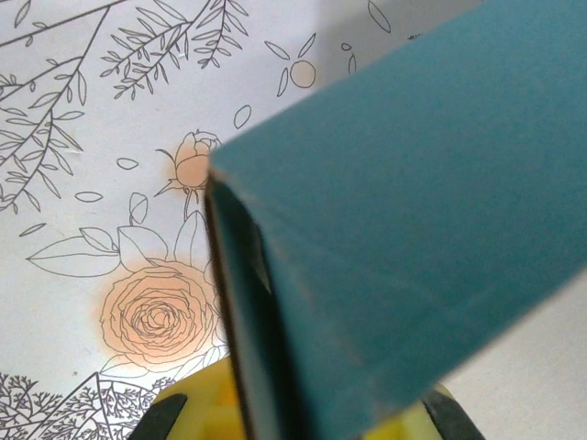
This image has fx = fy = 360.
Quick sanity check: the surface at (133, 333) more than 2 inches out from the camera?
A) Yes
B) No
A
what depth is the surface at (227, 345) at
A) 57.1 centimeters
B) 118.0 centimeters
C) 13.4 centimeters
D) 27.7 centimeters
C
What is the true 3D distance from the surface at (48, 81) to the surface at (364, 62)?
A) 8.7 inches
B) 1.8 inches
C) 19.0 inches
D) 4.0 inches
D
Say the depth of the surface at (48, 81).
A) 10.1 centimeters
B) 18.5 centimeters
A
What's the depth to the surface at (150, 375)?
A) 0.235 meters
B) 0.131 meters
B
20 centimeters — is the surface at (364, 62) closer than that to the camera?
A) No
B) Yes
B
